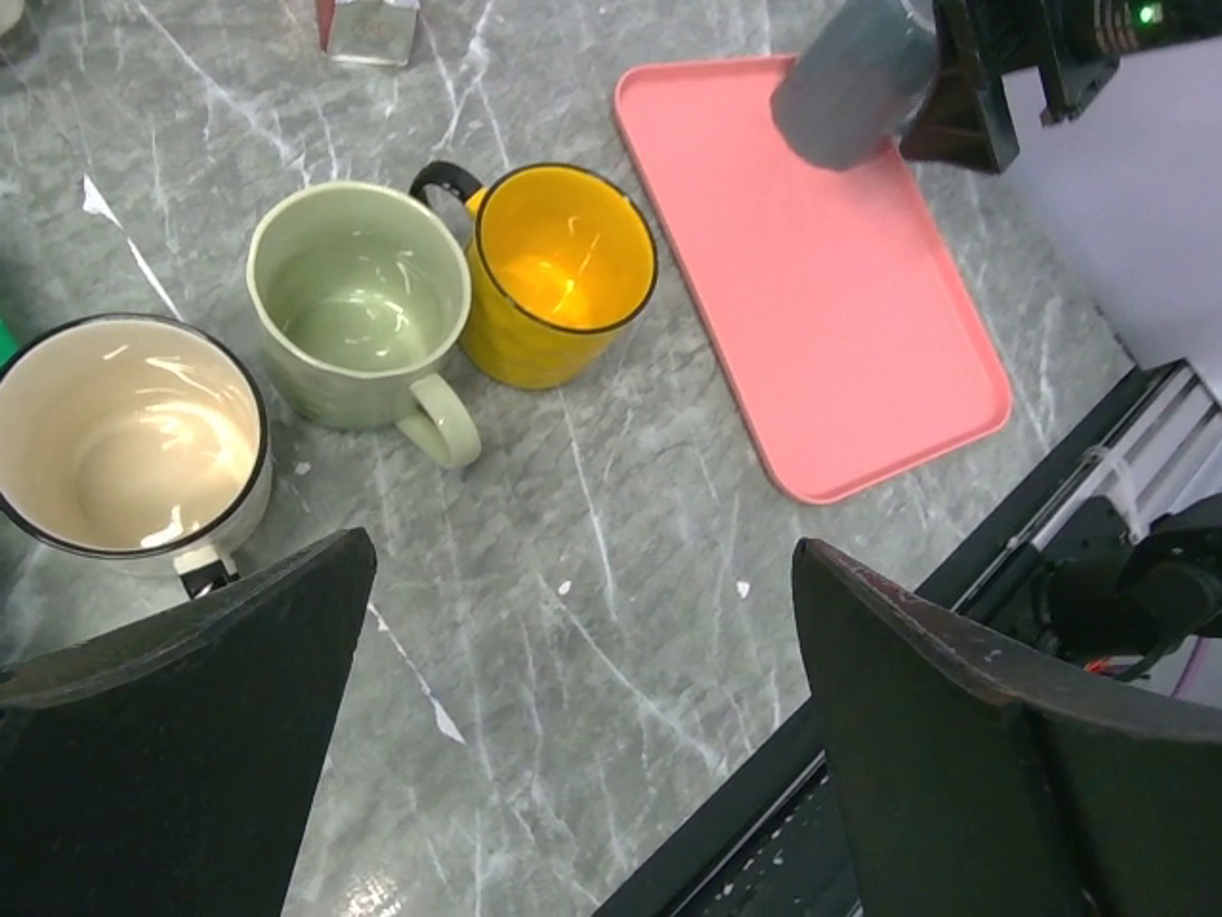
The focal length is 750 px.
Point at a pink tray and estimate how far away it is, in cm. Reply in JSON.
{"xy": [850, 339], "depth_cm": 50.4}
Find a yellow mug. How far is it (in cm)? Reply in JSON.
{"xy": [562, 253], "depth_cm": 40.7}
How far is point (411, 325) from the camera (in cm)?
39.0
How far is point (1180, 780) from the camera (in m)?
0.049
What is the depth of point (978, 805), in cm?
7.4
